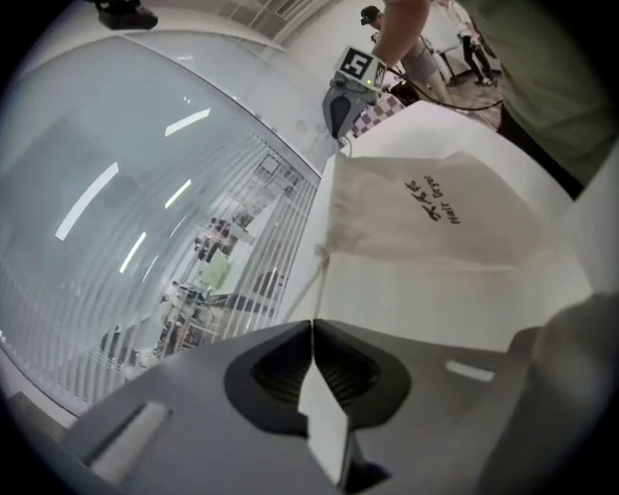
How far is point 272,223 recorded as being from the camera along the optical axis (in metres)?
0.481

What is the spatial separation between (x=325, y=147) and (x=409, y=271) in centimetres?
95.2

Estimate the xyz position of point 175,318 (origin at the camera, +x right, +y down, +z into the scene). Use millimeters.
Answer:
(-288, 152, 241)

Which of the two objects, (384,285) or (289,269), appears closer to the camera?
(384,285)

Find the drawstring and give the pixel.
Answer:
[322, 264]

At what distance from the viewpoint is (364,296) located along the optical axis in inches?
9.25

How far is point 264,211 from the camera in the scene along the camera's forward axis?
18.78 inches

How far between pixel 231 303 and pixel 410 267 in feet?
1.253

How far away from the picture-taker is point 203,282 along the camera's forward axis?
0.306 meters

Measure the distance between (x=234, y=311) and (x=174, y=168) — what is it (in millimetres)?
423

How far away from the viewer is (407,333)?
15.6cm

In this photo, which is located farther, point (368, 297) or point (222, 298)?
point (222, 298)

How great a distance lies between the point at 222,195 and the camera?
395mm

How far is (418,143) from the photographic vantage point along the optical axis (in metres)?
0.319

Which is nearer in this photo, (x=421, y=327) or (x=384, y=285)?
(x=421, y=327)

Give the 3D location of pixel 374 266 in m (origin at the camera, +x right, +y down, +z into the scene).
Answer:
(0.114, 0.032, 0.251)

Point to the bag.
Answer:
[435,210]

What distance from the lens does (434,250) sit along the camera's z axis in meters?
0.190

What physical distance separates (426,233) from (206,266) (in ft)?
1.502
